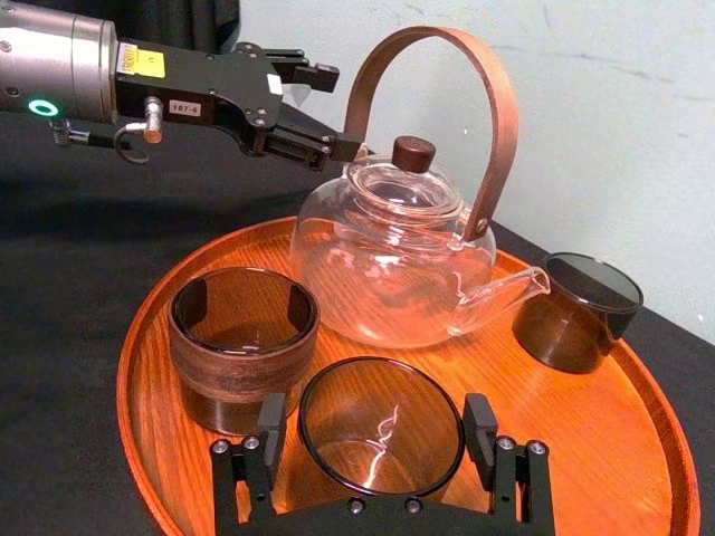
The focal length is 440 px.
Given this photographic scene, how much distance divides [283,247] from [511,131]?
8.42 inches

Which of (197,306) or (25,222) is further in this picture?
(25,222)

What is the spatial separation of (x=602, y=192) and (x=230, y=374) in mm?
399

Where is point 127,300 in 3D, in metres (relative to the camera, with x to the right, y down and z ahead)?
(-0.156, 0.018, 0.294)

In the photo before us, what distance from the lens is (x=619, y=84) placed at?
0.39 m

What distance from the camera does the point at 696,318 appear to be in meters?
0.39

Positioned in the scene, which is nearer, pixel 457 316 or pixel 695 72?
pixel 457 316

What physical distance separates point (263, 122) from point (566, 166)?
327 millimetres

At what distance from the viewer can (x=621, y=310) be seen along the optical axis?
271 millimetres

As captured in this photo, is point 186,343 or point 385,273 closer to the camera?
point 186,343

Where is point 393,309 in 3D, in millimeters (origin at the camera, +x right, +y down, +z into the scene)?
(20, 21, 267)

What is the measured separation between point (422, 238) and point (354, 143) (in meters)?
0.08

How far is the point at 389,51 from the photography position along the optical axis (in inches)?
10.75

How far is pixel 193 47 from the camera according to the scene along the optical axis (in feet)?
2.86

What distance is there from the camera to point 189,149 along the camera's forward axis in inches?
21.26

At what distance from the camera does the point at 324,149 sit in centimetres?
27.8

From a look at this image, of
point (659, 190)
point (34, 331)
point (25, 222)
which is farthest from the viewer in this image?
point (659, 190)

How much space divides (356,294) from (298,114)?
58.5 cm

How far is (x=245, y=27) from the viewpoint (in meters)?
0.86

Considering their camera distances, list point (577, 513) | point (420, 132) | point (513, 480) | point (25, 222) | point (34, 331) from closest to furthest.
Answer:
point (513, 480) < point (577, 513) < point (34, 331) < point (25, 222) < point (420, 132)

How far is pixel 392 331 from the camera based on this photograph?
10.80 inches

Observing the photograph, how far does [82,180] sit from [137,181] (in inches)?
1.95

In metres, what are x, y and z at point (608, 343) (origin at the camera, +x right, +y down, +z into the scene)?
(0.166, 0.046, 0.292)
